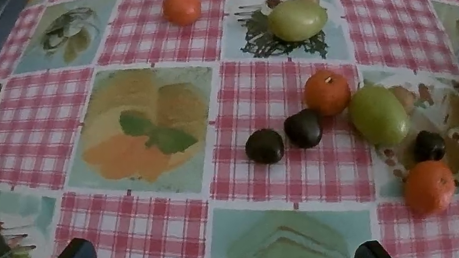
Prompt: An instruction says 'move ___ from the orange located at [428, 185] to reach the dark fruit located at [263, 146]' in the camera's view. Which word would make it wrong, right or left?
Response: right

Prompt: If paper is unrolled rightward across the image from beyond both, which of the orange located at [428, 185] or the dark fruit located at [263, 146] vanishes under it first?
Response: the dark fruit

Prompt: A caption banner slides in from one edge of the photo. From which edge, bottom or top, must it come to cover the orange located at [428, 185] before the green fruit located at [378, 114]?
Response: bottom

